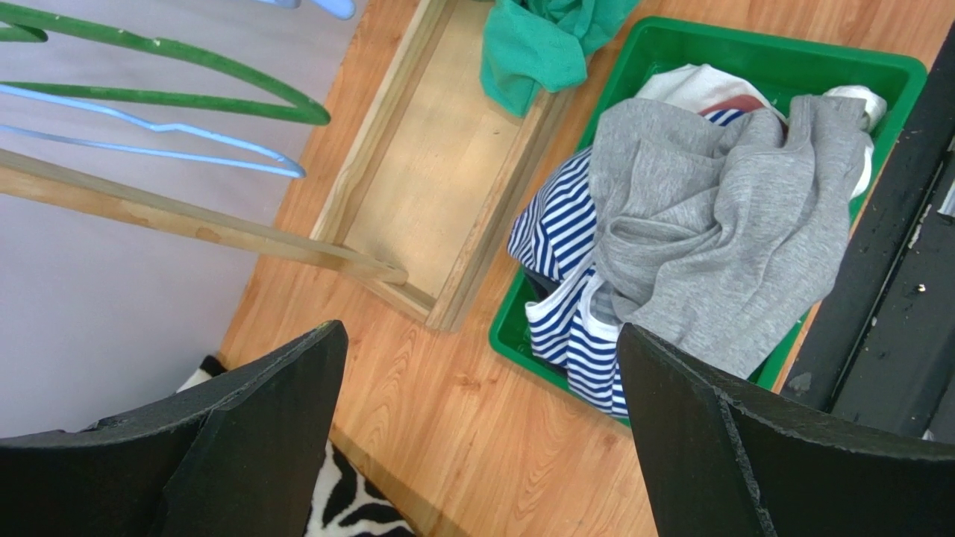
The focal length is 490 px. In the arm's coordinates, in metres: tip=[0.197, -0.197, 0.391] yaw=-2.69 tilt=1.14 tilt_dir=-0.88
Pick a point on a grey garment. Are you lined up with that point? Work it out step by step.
Grey garment: at (721, 198)
Spot straight below the gripper: (656, 363)
Offset right in the picture ≈ 0.071 m
Offset up in the picture ≈ 0.105 m
Picture right, in the arm's axes = (cos(yaw), sin(yaw)) = (cos(-2.69), sin(-2.69)) = (-0.900, -0.436)
Picture up, in the arm's axes = (-sin(yaw), cos(yaw)) = (0.436, -0.900)
Move = offset right × picture right + offset up × picture up = 0.071 × (-0.900, -0.436) + 0.105 × (0.436, -0.900) = (-0.018, -0.125) m
New position = tip + move = (0.197, -0.197) + (-0.018, -0.125) = (0.179, -0.322) m
Distance to move = √((-0.018)² + (-0.125)²) = 0.126 m
Lined up (within 0.02 m)? 0.126 ≥ 0.02, so no
